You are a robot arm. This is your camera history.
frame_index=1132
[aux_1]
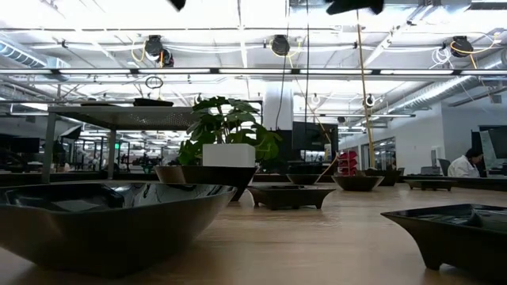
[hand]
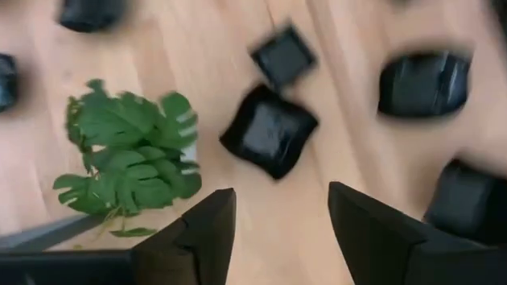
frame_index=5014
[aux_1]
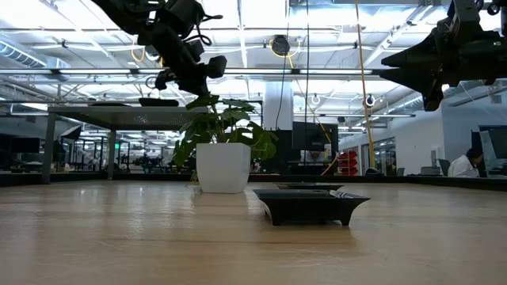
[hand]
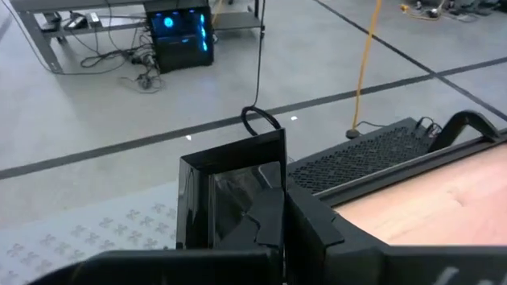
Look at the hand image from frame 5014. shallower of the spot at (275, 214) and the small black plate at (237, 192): The spot at (275, 214).
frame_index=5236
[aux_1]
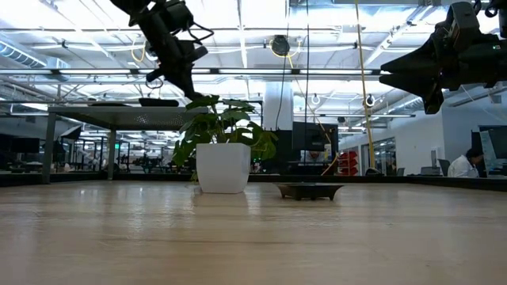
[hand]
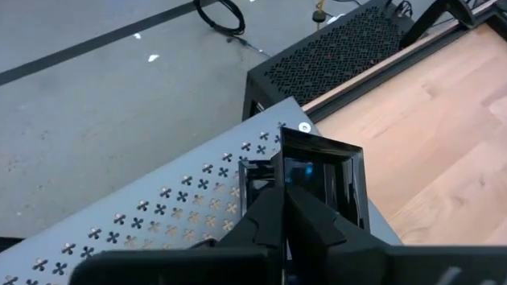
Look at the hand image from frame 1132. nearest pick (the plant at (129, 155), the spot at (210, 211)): The spot at (210, 211).
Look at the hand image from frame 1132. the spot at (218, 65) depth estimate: 32.9 centimetres.
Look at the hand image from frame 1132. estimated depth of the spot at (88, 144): 21.0 centimetres.
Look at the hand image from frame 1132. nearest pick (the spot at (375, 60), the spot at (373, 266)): The spot at (373, 266).
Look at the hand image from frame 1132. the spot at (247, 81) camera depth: 32.2 centimetres.
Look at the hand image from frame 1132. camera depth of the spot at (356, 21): 30.3 centimetres.
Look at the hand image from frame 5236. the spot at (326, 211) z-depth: 7.6 centimetres.
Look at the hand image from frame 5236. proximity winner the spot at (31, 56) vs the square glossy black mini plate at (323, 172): The square glossy black mini plate at (323, 172).
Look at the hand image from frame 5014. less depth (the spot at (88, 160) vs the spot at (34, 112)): The spot at (88, 160).
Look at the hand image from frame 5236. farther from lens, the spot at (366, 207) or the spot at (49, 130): The spot at (49, 130).
